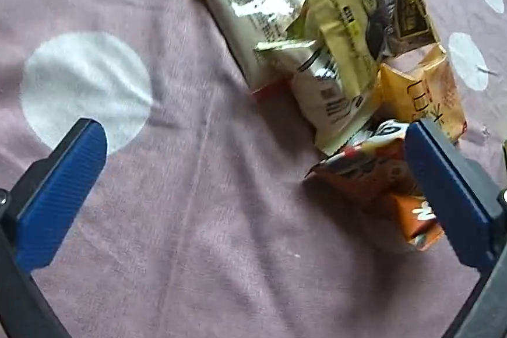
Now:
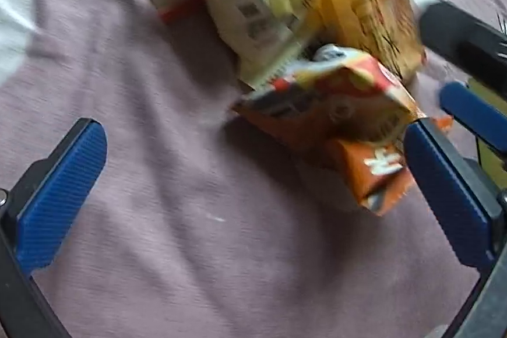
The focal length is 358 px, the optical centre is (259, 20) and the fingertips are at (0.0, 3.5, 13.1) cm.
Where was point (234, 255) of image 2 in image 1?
[305, 284]
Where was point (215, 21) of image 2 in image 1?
[298, 101]
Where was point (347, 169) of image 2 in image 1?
[398, 217]
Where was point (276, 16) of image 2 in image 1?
[348, 98]
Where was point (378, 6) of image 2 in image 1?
[427, 86]
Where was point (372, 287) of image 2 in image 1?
[411, 317]
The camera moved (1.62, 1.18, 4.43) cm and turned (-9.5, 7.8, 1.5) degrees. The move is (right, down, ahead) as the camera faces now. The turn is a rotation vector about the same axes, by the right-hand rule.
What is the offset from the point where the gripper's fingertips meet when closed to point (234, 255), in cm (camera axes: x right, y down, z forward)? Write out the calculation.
Match in image 1: (305, 284)
Lens distortion: too large to triangulate
Depth ≈ 12.7 cm
Right of the camera ≈ -1.1 cm
Down from the camera ≈ 9.9 cm
Offset = (right, down, depth) − fingertips = (-1.1, 9.9, 12.7) − (0.0, 3.5, 13.1) = (-1.1, 6.4, -0.4) cm
Is that point where the fingertips would close? no
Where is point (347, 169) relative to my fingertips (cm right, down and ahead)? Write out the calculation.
Match in image 1: (398, 217)
Lens distortion: too large to triangulate
Depth ≈ 13.6 cm
Right of the camera ≈ 3.6 cm
Down from the camera ≈ 6.2 cm
Offset = (right, down, depth) − fingertips = (3.6, 6.2, 13.6) − (0.0, 3.5, 13.1) = (3.6, 2.7, 0.5) cm
Is that point where the fingertips would close? no
